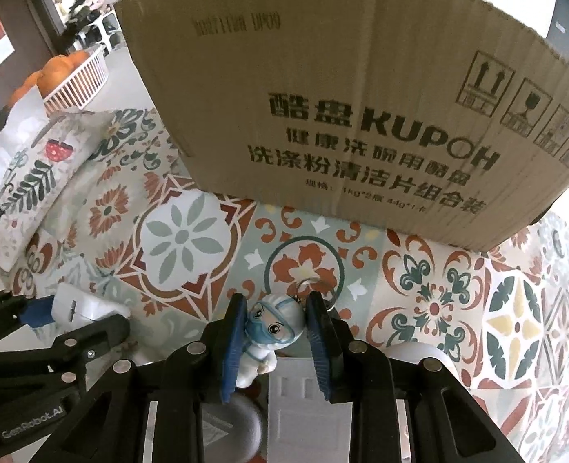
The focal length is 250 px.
The depth at the large brown cardboard box located at (x=353, y=118) is 9.1 cm.
The direct distance between point (x=236, y=35) and the blue mask located at (x=272, y=333) works out to 11.8 cm.
The z-distance from the camera to point (x=291, y=151) is 11.9 cm.
Judging by eye, the flat white packet located at (x=304, y=417) is 9.7 cm from the camera.
From where the picture was taken, the grey oval case located at (x=231, y=433) is about 9.3 cm away.
